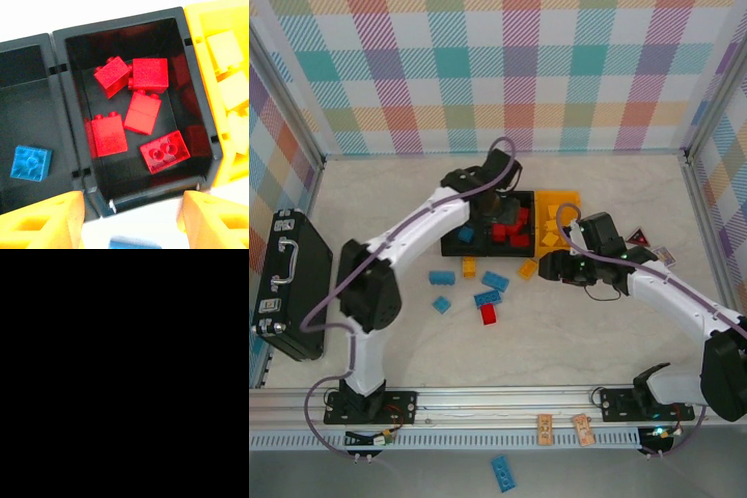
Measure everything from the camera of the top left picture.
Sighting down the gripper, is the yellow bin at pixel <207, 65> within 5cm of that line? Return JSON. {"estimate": false}
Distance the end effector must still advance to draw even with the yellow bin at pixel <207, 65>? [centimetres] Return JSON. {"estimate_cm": 11.4}
